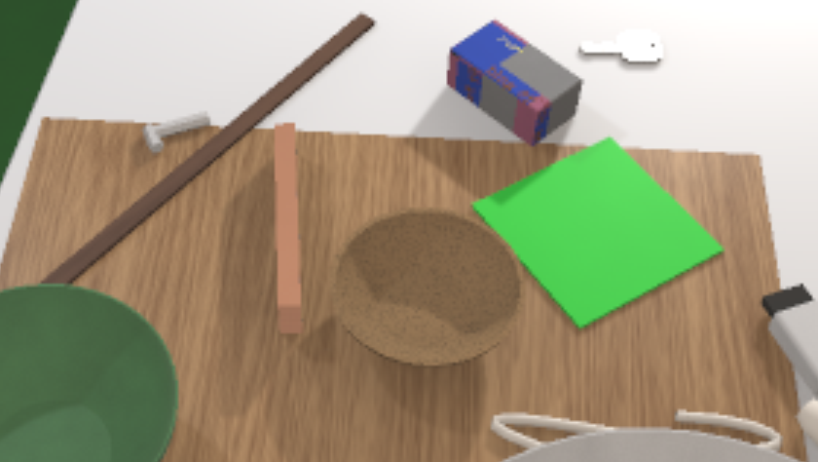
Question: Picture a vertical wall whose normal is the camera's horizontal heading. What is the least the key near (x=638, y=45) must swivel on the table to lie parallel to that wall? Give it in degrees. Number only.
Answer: 2

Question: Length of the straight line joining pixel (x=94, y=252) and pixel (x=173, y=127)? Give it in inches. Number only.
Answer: 3.6

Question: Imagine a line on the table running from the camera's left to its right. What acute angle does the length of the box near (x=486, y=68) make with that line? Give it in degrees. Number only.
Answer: 46

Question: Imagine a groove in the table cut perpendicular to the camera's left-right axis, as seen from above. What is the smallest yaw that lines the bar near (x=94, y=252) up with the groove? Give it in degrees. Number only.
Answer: 35

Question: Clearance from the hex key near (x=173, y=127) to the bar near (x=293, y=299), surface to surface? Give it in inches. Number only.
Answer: 1.6

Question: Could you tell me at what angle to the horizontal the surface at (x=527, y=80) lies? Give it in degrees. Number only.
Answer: 1

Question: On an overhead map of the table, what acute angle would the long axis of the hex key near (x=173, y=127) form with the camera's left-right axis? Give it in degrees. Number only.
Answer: 23

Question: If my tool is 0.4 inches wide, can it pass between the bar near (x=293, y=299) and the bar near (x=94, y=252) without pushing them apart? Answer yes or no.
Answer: Yes.

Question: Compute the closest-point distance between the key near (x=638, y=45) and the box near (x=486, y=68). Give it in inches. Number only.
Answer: 1.6

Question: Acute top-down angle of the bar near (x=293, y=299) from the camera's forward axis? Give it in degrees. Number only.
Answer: 7

